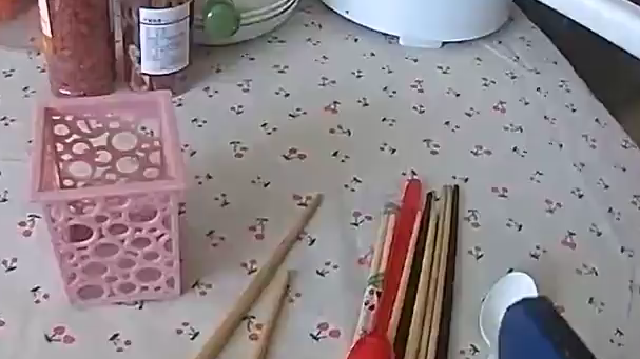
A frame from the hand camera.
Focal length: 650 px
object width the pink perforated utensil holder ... 7cm
